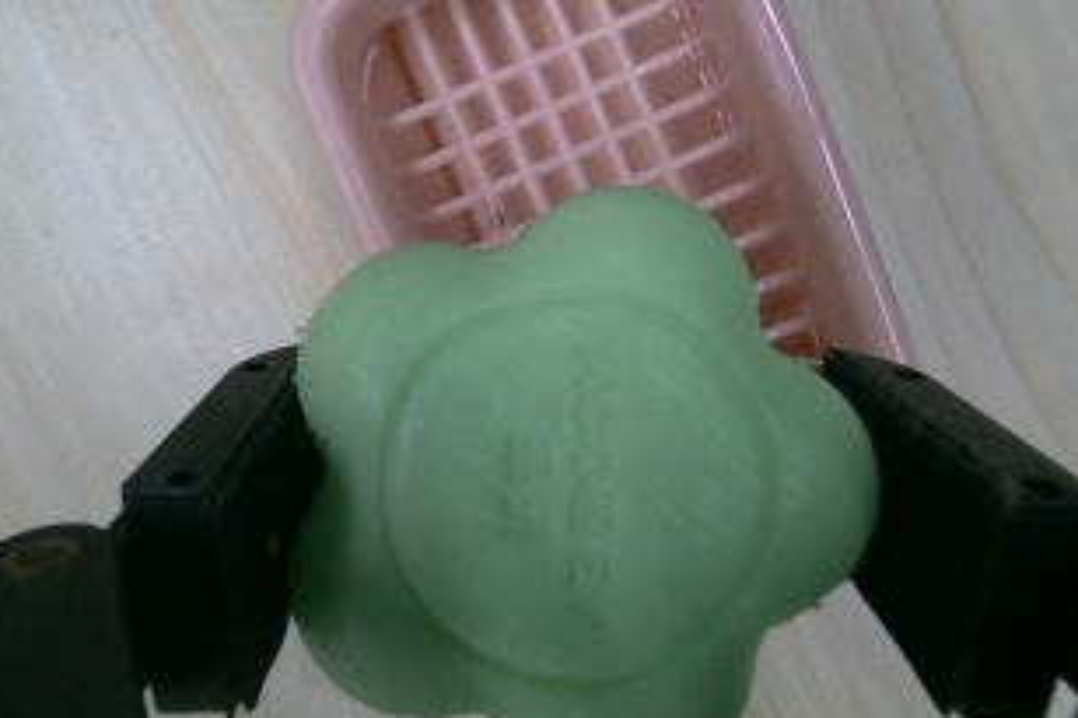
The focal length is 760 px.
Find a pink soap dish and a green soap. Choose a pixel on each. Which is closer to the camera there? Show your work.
Pink soap dish: at (547, 57), depth ~ 15.0 cm
Green soap: at (593, 502), depth ~ 6.7 cm
Depths: 6.7 < 15.0
Closer: green soap
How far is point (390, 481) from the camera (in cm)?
6.9
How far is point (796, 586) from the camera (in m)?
0.07
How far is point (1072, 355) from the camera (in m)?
0.17
